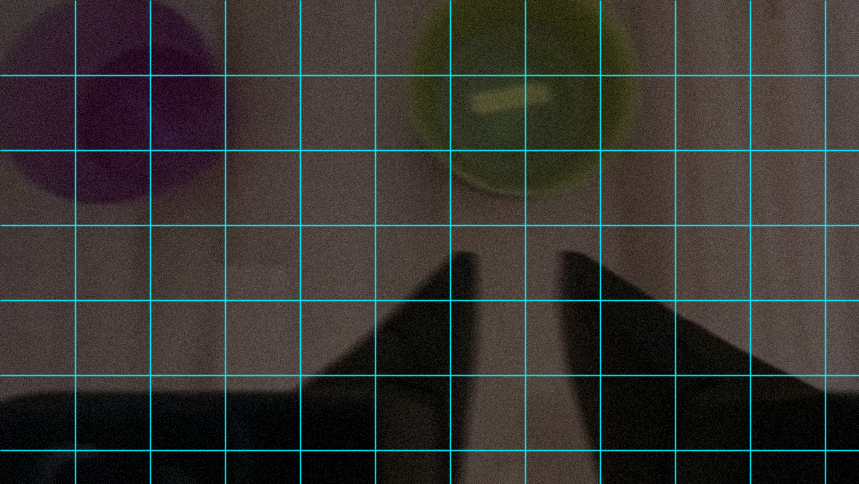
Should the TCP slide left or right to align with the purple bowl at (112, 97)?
left

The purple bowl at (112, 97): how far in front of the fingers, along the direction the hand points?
around 230 mm

